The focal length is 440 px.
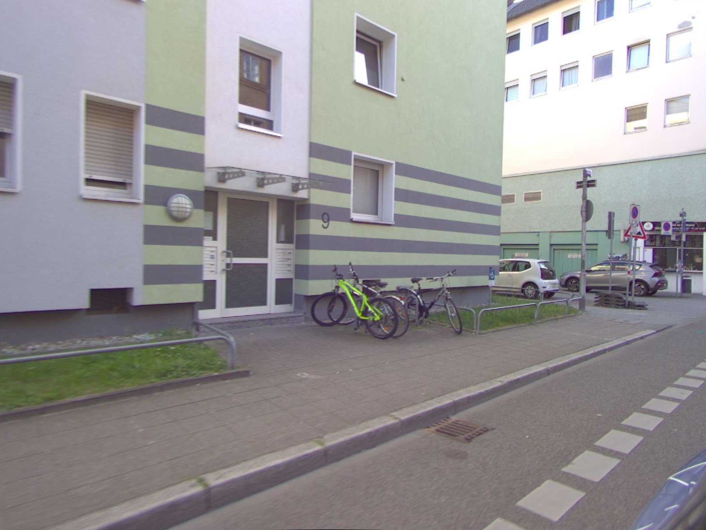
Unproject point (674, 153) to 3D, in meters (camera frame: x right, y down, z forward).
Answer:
(15.12, -5.07, 21.40)

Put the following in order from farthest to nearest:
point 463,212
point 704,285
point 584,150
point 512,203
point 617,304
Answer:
point 512,203, point 584,150, point 704,285, point 617,304, point 463,212

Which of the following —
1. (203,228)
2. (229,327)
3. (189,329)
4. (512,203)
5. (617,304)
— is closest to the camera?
(189,329)

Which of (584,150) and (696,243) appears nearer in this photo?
(696,243)

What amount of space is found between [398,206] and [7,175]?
708 centimetres

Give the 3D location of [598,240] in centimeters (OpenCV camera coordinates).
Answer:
(1302, -125, 2403)

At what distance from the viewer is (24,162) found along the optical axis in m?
5.16

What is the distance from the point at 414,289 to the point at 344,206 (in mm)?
2132

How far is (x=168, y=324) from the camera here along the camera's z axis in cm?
651

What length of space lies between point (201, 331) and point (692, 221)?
23.0 metres

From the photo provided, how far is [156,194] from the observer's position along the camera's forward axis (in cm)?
627

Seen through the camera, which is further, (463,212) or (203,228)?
(463,212)

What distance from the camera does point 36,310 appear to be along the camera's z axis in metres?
5.44

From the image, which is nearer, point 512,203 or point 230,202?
point 230,202

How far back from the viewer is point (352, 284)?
7.72 m

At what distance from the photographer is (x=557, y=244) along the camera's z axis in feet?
84.0

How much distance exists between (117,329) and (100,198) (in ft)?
5.78

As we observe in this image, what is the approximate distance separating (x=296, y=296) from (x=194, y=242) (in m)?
2.48

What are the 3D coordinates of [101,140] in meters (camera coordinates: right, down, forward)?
(-3.56, -1.70, 5.99)

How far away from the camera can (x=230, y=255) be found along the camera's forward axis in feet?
24.9

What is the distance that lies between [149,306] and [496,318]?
22.1 ft

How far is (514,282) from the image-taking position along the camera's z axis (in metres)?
17.2

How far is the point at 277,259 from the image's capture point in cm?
827
